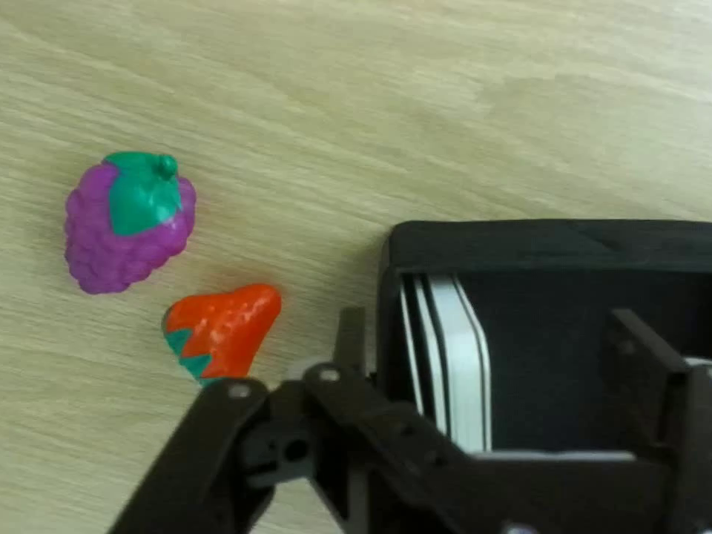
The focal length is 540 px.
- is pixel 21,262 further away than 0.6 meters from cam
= No
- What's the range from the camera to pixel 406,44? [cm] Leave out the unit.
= 22.3
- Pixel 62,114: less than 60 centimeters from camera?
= Yes
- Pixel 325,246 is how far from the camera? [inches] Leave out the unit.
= 9.9
